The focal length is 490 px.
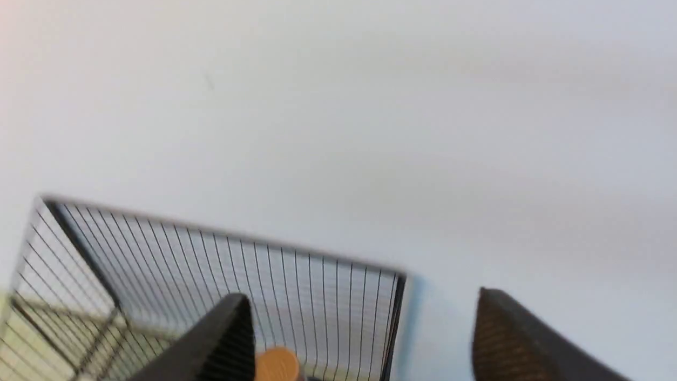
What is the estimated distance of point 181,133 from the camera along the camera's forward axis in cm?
36.4

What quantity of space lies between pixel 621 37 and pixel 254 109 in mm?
210

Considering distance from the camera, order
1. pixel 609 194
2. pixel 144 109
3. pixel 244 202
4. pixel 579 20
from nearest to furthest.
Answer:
pixel 579 20 < pixel 609 194 < pixel 144 109 < pixel 244 202

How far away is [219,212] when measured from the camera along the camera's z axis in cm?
43.3

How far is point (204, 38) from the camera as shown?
0.943 ft

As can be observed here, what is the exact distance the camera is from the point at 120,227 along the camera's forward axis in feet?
1.637

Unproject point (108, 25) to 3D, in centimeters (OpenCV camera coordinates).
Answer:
(-13.7, -9.9, 29.8)

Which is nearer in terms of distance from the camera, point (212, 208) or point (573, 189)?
point (573, 189)

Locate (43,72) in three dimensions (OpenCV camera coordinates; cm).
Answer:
(-20.6, -8.2, 34.9)

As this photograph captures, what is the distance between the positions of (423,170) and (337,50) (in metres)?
0.104

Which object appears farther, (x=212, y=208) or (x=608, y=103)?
(x=212, y=208)

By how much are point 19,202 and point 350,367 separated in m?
0.411

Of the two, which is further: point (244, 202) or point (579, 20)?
point (244, 202)

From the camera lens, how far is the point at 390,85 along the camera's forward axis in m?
0.280

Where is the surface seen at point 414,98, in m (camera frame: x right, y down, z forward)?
(0.044, -0.053, 0.283)

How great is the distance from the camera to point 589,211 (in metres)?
0.320

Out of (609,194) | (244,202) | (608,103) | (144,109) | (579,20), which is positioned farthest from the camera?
(244,202)

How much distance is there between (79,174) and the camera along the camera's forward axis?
443 millimetres

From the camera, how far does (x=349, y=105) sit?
30.0cm

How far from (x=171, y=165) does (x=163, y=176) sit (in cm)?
2.3

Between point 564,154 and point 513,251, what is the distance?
0.109m

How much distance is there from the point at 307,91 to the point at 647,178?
208 millimetres

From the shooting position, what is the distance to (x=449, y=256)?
40.0 centimetres
